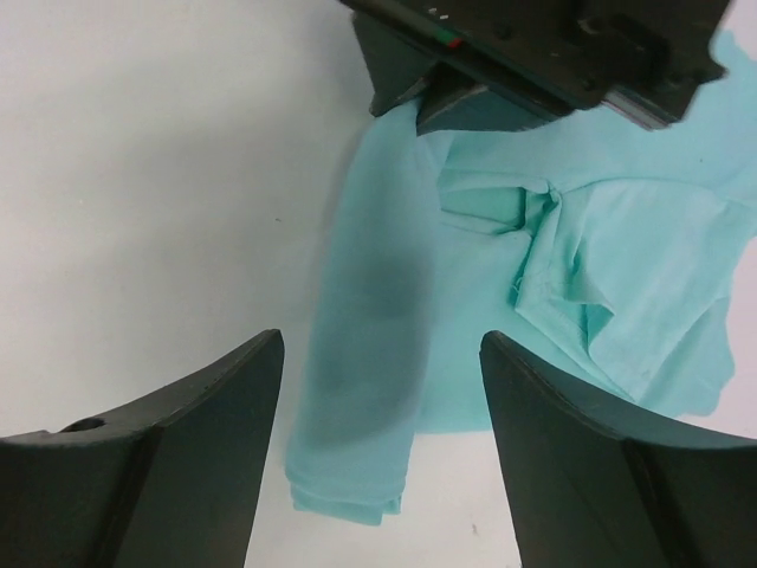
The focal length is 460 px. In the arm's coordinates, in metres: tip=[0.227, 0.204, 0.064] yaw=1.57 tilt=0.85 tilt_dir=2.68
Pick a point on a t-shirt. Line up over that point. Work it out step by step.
T-shirt: at (366, 355)
Where the gripper would land: (359, 328)
Error right in the image ≈ 0.003 m
Error up in the image ≈ -0.011 m
Image right, in the arm's axes = (cos(yaw), sin(yaw)) = (cos(1.57), sin(1.57)) = (0.001, 1.000)
Image up, in the arm's axes = (-sin(yaw), cos(yaw)) = (-1.000, 0.001)
Move = error right * image right + error up * image up = 0.003 * (0.001, 1.000) + (-0.011) * (-1.000, 0.001) = (0.011, 0.003) m
Goal = tip + move = (0.227, 0.204) + (0.011, 0.003) = (0.238, 0.207) m
Length of the move = sqrt(0.011^2 + 0.003^2) = 0.011 m
Lined up before moving (within 0.02 m)? 0.011 < 0.02, so yes
